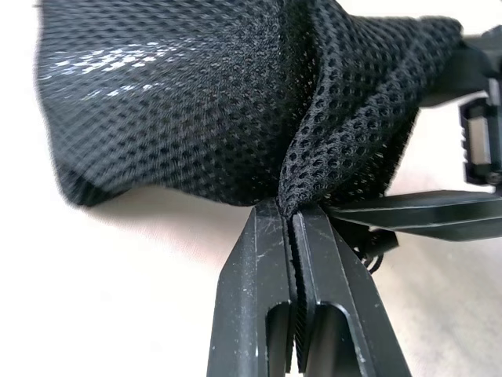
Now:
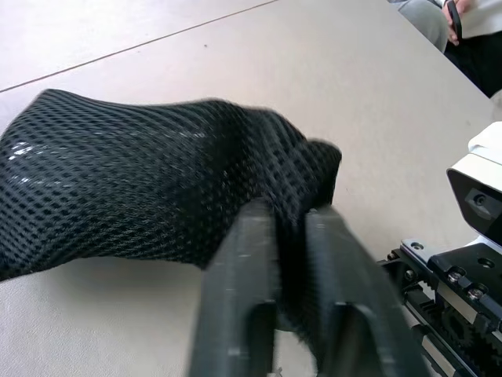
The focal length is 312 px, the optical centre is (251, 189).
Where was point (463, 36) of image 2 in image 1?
out of view
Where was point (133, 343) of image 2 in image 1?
[199, 236]
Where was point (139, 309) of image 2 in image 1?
[205, 206]
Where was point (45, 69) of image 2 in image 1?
out of view
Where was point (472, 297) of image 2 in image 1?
out of view
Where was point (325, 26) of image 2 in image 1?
out of view
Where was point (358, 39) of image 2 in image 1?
out of view
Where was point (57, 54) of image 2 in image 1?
out of view
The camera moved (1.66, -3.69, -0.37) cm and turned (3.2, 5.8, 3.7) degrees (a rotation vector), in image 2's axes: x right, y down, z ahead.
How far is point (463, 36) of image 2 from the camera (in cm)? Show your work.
In image 1: out of view, so can't triangulate
Estimated depth ≈ 78.8 cm
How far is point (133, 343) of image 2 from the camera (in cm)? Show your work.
In image 1: (199, 236)
Lens distortion: small
Without the rotation = (199, 236) rotated by (-3.2, -5.8, -3.7) degrees = (169, 260)
Disparity in y = 260 - 343 = -83 px
Pixels from centre = 260 - 189 = 71 px
Depth = (focal length · move down - pixels from centre · move ahead) / disparity = (312 · (-3.69) - 71 · (-0.37)) / (-83) = (-1151.28 - (-26.27)) / (-83) = -1125.01 / (-83) = 13.6 cm
